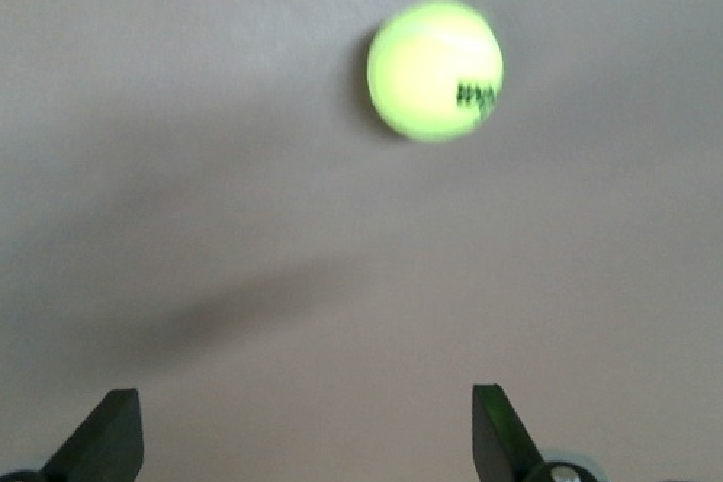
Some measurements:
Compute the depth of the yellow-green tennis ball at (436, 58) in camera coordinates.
25.6 cm
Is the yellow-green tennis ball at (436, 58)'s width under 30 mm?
nope
